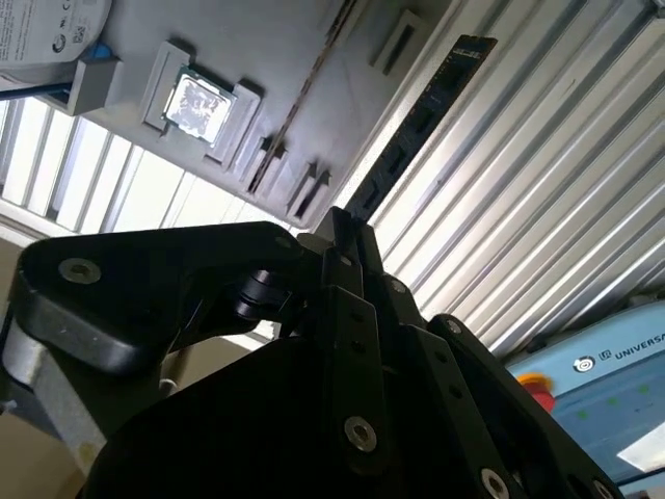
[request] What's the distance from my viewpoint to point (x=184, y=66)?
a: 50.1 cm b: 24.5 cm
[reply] b: 24.5 cm
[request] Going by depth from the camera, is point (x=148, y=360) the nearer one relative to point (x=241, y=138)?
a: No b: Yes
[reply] b: Yes
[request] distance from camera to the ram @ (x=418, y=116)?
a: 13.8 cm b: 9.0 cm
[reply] a: 13.8 cm
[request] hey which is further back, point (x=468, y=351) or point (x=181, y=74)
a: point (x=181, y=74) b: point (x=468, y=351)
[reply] a: point (x=181, y=74)
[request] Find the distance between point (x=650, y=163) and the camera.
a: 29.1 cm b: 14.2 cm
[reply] a: 29.1 cm
